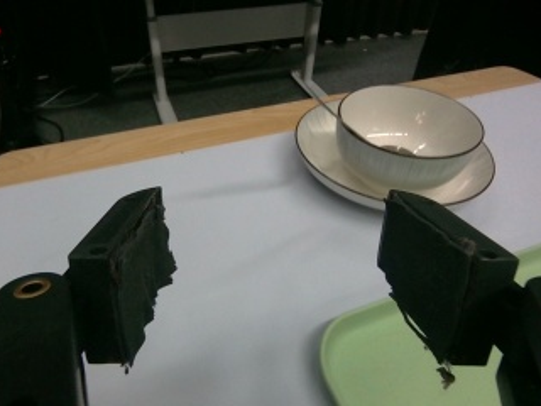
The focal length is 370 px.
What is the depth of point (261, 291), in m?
0.262
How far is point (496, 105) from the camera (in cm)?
47.4
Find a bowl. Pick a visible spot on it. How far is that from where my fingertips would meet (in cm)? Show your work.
Where the fingertips would meet: pixel (271, 227), depth ≈ 11.4 cm
Bowl: pixel (409, 132), depth ≈ 34.4 cm
Forward = object depth - fingertip depth = 34.4 - 11.4 = 23.0 cm
Right of the fingertips ≈ 15.0 cm
Down from the fingertips ≈ -7.4 cm
Straight-line distance = sqrt(forward^2 + right^2 + down^2) = sqrt(23.0^2 + 15.0^2 + (-7.4)^2) = 28.4 cm
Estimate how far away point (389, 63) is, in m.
2.156
